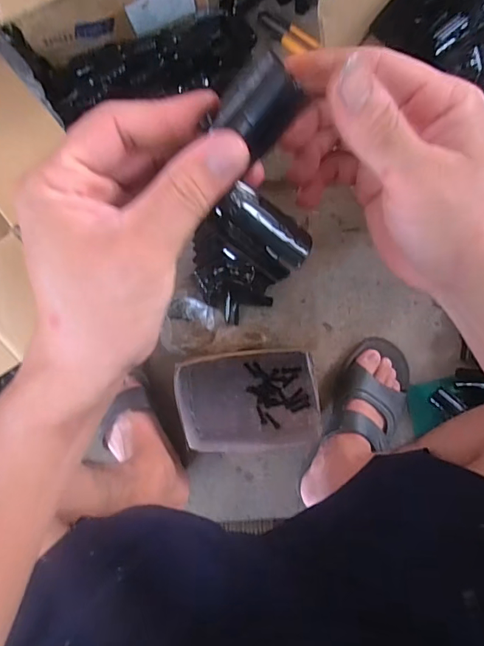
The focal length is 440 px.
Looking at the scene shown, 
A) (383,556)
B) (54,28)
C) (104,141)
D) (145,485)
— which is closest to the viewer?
(104,141)

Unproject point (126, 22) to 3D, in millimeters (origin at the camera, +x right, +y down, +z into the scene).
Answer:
(-173, -453, 660)

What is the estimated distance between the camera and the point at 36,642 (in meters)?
0.303

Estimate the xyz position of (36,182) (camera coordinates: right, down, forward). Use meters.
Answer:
(-0.088, -0.060, 0.187)

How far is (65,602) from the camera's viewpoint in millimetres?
320

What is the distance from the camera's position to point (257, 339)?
64.8 centimetres

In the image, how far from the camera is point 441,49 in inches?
24.15

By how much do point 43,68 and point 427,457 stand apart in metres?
0.789

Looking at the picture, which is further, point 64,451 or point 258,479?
point 258,479

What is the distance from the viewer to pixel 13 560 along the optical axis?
0.751 feet

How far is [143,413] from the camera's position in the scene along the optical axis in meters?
0.646

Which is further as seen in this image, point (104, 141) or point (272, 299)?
point (272, 299)

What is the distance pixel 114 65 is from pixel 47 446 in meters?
0.645

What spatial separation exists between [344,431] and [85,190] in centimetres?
52.4

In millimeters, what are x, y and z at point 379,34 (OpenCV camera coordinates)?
(207, -433, 658)

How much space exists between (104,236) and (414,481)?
1.215 feet

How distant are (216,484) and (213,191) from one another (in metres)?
0.608

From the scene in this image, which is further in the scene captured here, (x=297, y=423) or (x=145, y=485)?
(x=297, y=423)

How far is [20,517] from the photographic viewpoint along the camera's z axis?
0.217m

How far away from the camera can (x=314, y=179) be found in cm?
25.5

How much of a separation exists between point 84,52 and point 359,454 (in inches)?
28.44

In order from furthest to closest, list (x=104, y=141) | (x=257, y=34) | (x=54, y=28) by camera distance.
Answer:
1. (x=257, y=34)
2. (x=54, y=28)
3. (x=104, y=141)

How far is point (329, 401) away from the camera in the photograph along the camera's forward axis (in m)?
0.700
